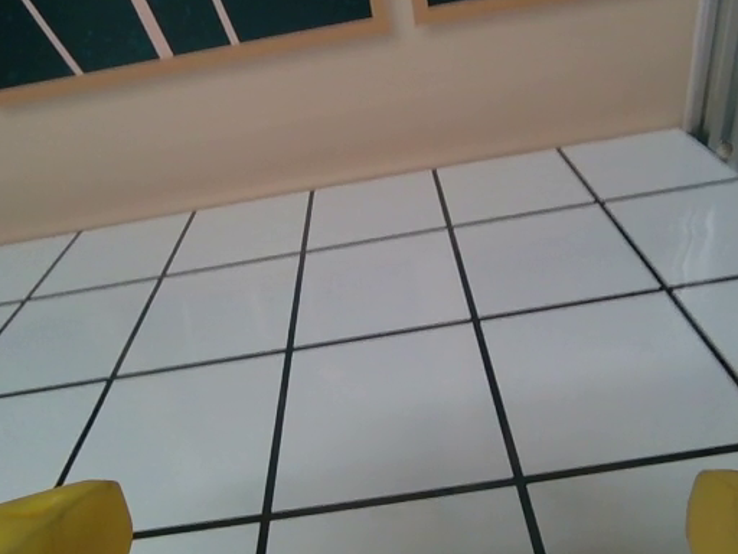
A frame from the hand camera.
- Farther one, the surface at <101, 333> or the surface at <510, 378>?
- The surface at <101, 333>.
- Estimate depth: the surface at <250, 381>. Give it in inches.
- 11.5 in.
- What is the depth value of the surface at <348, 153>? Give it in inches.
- 19.2 in.
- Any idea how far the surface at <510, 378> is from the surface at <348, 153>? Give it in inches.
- 11.2 in.
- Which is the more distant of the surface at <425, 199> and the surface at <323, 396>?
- The surface at <425, 199>.
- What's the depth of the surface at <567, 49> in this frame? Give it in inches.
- 17.7 in.
